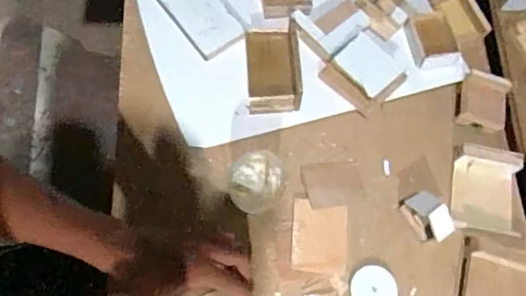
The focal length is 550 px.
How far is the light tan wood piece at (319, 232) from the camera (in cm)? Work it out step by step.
Edge pixels: (308, 199), (308, 273)
Physical span ≈ 8.9 cm
Apparent span = 273 − 199 = 74 px
Distance = focal length × physical span / apparent span = 550 × 8.9 / 74 = 66.1 cm
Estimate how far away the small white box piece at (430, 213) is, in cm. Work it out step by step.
Edge pixels: (413, 193), (444, 239)
Physical span ≈ 6.7 cm
Apparent span = √((444 − 413)² + (239 − 193)²) = 55 px
Distance = focal length × physical span / apparent span = 550 × 6.7 / 55 = 67.0 cm
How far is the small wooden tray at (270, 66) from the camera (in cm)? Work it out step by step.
Edge pixels: (271, 29), (275, 113)
Physical span ≈ 11.1 cm
Apparent span = √((275 − 271)² + (113 − 29)²) = 84 px
Distance = focal length × physical span / apparent span = 550 × 11.1 / 84 = 72.7 cm
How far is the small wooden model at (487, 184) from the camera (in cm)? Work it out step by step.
Edge pixels: (487, 146), (487, 231)
Physical span ≈ 10.9 cm
Apparent span = 231 − 146 = 85 px
Distance = focal length × physical span / apparent span = 550 × 10.9 / 85 = 70.5 cm
